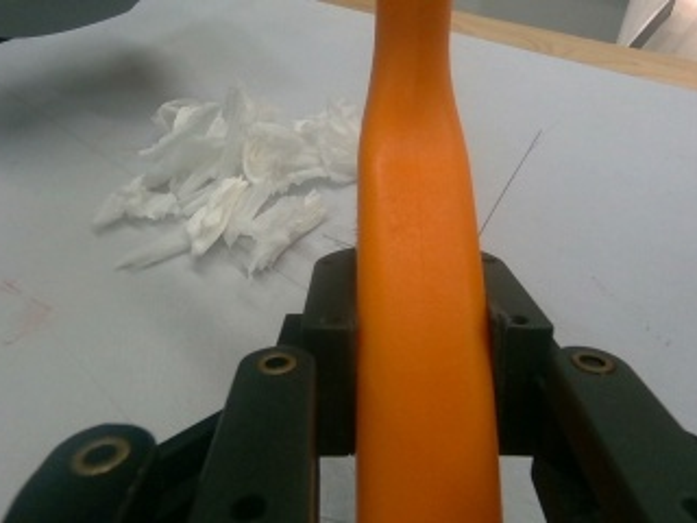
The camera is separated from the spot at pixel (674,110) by 12 in.
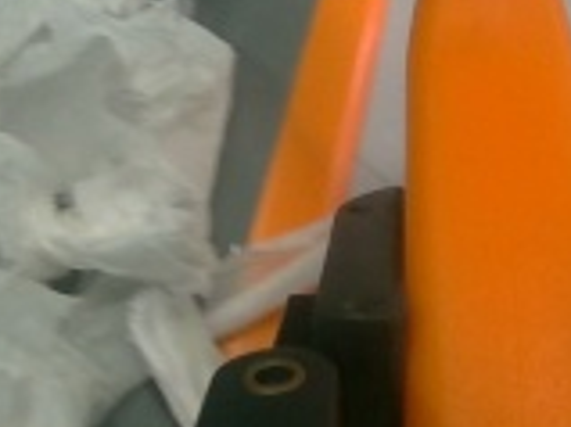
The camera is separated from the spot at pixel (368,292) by 3 in.
